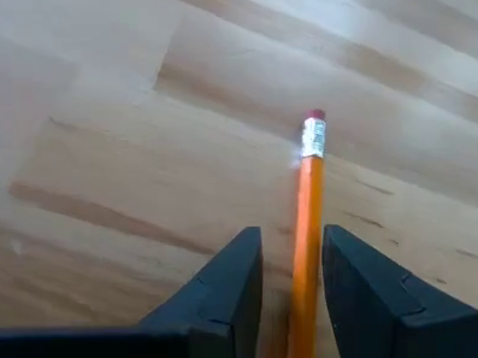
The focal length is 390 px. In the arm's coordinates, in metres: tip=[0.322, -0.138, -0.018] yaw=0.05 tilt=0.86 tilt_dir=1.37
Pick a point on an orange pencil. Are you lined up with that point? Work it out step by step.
Orange pencil: at (312, 145)
Where the gripper would land if lowered vertically: (288, 241)
Gap right in the picture ≈ 0.005 m
Gap up in the picture ≈ 0.027 m
Picture right, in the arm's axes = (cos(yaw), sin(yaw)) = (cos(0.05), sin(0.05)) = (0.999, 0.050)
Picture up, in the arm's axes = (-sin(yaw), cos(yaw)) = (-0.050, 0.999)
Move = gap right * picture right + gap up * picture up = 0.005 * (0.999, 0.050) + 0.027 * (-0.050, 0.999) = (0.004, 0.027) m
Target = tip + move = (0.322, -0.138) + (0.004, 0.027) = (0.326, -0.111) m
Length of the move = sqrt(0.004^2 + 0.027^2) = 0.027 m
Lined up (within 0.02 m)? 0.027 >= 0.02, so no
